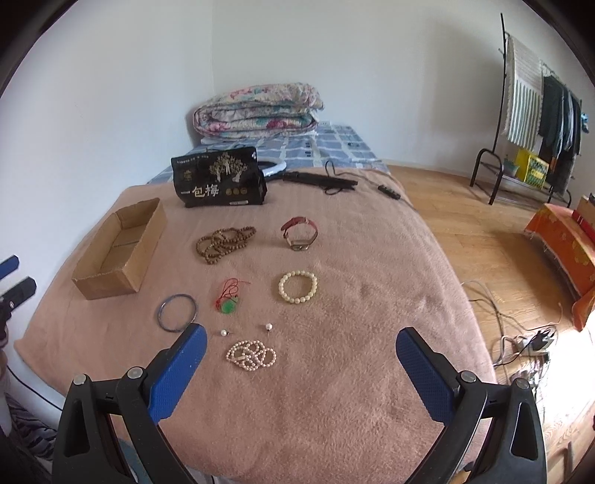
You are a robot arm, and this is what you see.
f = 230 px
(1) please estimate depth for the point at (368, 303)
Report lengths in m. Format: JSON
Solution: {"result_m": 0.321}
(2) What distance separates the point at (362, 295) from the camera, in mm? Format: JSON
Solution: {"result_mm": 333}
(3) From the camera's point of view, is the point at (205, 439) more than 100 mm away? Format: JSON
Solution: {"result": true}
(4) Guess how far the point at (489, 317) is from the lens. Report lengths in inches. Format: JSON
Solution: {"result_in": 24.4}
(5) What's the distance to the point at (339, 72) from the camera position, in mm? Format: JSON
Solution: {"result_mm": 1235}
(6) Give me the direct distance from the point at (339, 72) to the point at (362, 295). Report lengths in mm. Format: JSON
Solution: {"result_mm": 1676}
